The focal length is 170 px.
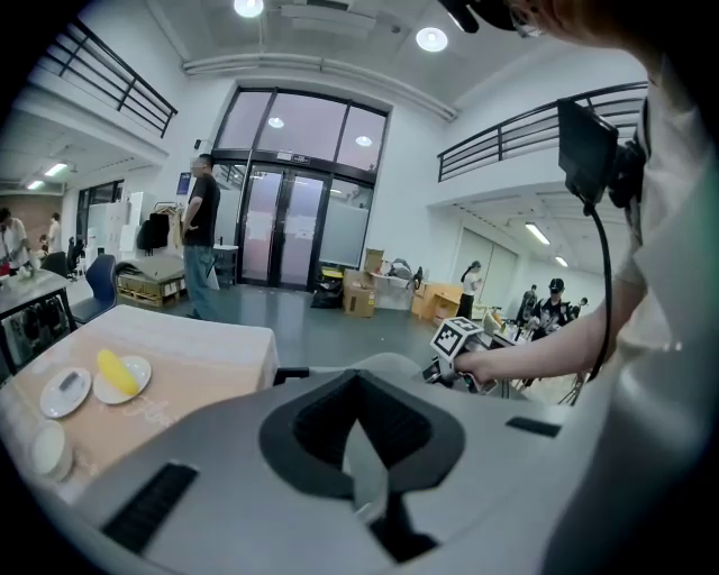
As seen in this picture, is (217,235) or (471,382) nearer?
(471,382)

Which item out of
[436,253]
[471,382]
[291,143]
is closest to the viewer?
[471,382]

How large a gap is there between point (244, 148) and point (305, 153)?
1.25 meters

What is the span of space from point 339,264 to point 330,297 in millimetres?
977

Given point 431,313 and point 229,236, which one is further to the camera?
point 431,313

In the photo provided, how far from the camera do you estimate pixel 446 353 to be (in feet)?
1.00

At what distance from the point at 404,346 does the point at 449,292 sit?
2.47 metres

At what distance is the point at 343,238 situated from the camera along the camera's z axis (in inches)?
135.49

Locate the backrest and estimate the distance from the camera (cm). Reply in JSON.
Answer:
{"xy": [388, 363], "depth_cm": 48.4}

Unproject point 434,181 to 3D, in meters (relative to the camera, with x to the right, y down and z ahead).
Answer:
(1.731, -2.375, 3.226)

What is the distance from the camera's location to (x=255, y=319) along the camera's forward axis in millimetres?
2012

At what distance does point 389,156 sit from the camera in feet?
9.62

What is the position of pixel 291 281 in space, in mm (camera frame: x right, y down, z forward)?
(-1356, -132, 3411)

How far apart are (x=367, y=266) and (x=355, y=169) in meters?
2.06

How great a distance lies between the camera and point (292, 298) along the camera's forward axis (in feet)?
9.93

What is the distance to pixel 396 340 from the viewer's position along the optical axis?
222.9 centimetres

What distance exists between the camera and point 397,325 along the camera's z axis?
2770mm

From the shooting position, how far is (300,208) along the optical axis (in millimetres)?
3082
